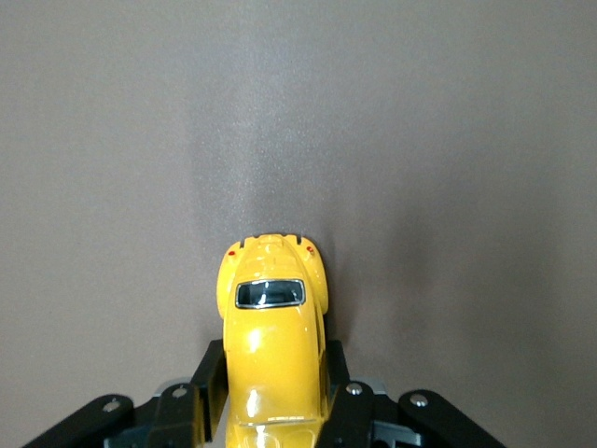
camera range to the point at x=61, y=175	171 millimeters
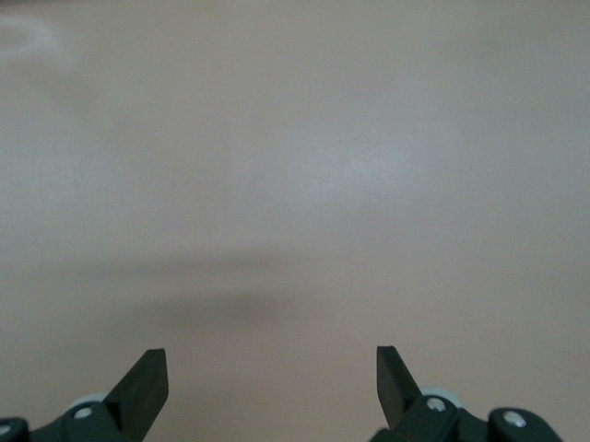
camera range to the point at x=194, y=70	609 millimeters
